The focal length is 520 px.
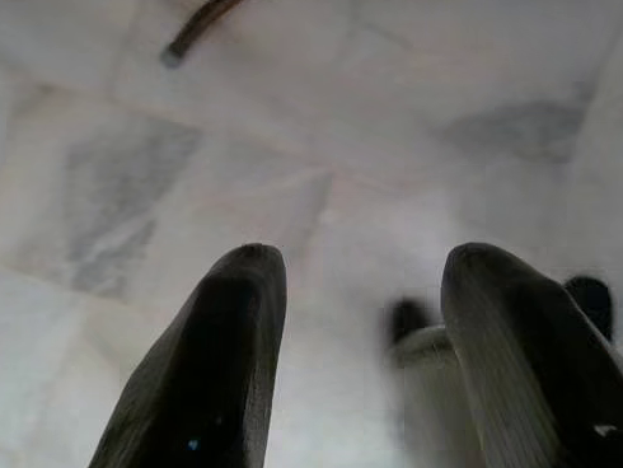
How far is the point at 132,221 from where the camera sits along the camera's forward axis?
70.6cm

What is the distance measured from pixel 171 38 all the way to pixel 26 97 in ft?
0.829

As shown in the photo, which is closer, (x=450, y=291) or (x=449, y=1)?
(x=450, y=291)

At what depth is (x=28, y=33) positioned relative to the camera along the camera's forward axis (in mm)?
845

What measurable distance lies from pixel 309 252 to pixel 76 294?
1.048 feet

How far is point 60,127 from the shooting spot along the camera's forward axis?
76.8 cm

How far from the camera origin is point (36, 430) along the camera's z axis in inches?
27.71

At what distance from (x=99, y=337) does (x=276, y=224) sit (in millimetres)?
281

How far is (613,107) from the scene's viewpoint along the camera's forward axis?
0.677 m

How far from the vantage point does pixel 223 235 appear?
2.272 ft

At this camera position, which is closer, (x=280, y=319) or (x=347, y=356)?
(x=280, y=319)

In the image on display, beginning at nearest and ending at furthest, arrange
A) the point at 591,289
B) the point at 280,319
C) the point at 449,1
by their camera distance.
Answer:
the point at 280,319
the point at 591,289
the point at 449,1

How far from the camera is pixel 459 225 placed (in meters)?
0.667

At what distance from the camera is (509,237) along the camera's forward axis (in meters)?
0.659

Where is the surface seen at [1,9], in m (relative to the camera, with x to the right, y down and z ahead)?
(-0.510, -0.371, 0.860)

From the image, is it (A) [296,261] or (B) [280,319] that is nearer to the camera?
(B) [280,319]

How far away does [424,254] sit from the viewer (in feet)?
2.196

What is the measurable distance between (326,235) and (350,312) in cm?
10.4

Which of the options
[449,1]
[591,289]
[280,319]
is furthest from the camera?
[449,1]

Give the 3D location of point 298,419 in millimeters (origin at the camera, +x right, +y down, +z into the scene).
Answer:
(-17, 240, 675)

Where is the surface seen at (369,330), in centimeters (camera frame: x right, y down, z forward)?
(7.6, 12.5, 67.2)

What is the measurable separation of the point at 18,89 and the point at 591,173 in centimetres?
85.4

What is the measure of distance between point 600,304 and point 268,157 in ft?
1.536
